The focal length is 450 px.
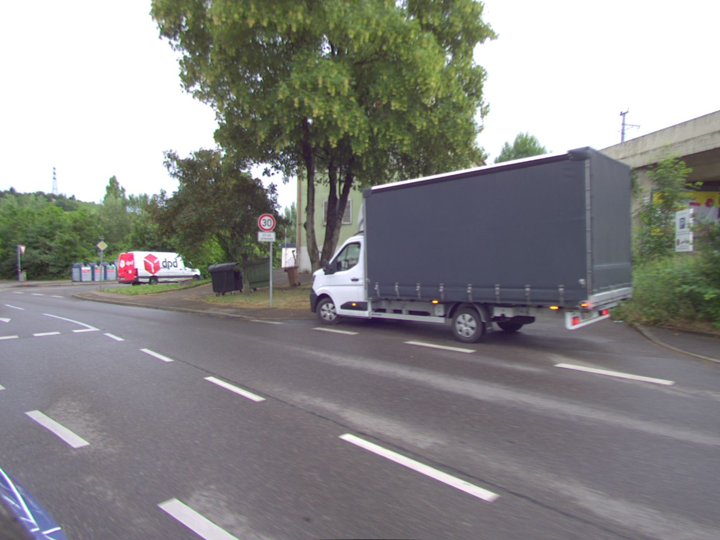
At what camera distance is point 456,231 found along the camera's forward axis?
8492 mm

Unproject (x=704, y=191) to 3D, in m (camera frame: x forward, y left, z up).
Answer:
(26.00, -20.38, 4.51)

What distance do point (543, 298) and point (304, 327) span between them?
5.99 metres

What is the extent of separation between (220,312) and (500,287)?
10153 millimetres

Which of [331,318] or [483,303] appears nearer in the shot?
[483,303]

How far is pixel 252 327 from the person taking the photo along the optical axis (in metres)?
11.5

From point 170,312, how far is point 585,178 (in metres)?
14.6

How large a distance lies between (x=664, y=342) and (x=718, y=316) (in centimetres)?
126

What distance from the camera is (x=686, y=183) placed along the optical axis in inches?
565

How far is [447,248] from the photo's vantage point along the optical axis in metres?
8.72

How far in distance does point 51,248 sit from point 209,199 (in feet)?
115

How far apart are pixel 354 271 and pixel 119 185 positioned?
67093 mm

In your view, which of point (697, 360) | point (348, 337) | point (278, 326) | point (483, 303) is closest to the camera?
point (697, 360)

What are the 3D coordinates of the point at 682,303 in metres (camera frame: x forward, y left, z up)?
(9.29, -6.79, -0.67)

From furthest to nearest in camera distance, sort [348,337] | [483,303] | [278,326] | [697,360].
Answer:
[278,326]
[348,337]
[483,303]
[697,360]

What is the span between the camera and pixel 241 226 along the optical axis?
1853cm

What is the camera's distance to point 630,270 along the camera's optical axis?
819 centimetres

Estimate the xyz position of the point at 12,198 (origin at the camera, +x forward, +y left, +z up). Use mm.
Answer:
(55841, 42341, 8488)

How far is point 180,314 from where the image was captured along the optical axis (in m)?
15.7

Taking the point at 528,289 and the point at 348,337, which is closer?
the point at 528,289

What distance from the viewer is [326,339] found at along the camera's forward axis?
37.7 ft

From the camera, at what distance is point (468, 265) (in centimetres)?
844

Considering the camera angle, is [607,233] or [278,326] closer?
[607,233]
